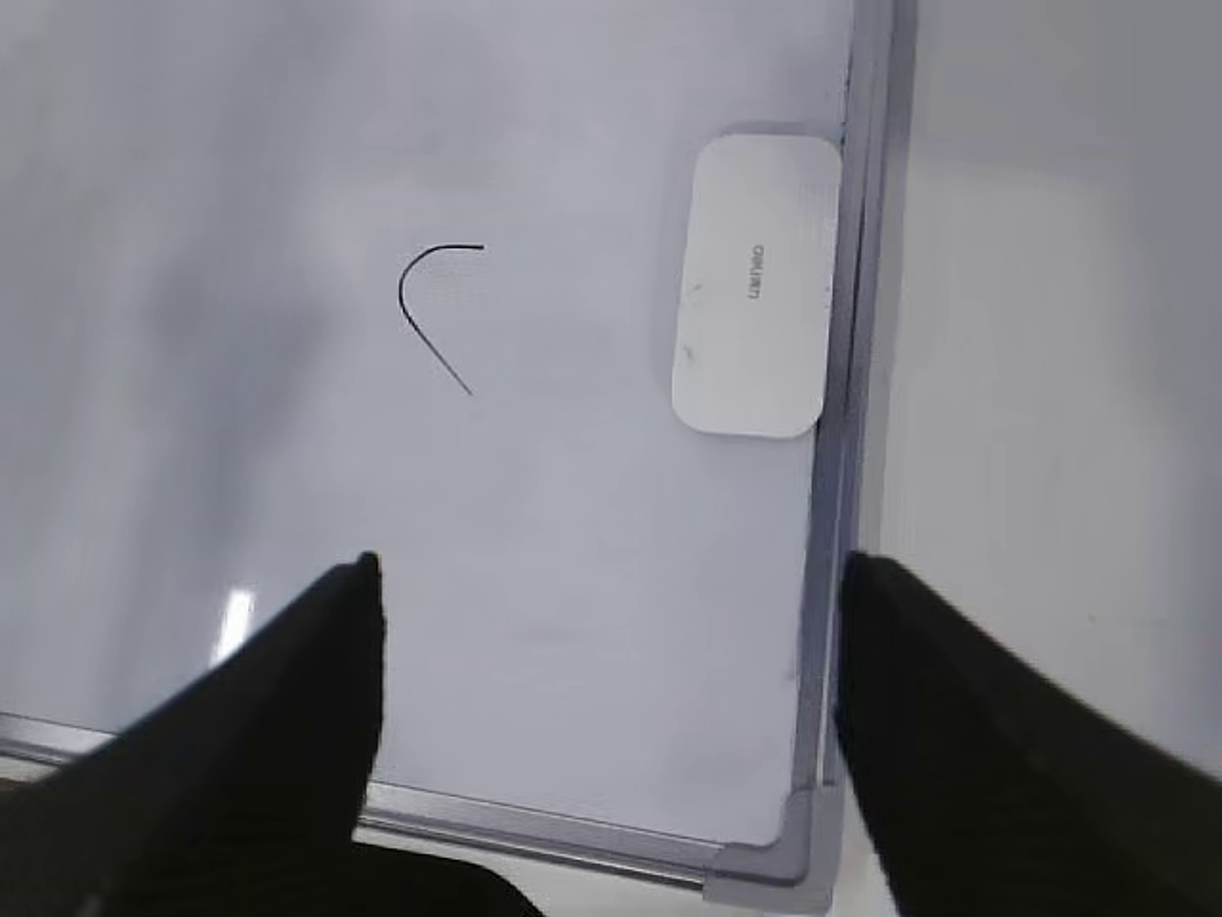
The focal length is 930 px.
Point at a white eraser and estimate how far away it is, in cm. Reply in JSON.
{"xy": [766, 195], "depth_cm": 39.2}
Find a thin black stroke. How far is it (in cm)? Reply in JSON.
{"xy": [434, 249], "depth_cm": 44.4}
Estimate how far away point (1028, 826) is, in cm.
7.5
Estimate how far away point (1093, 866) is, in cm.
6.7
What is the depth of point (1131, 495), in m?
0.376
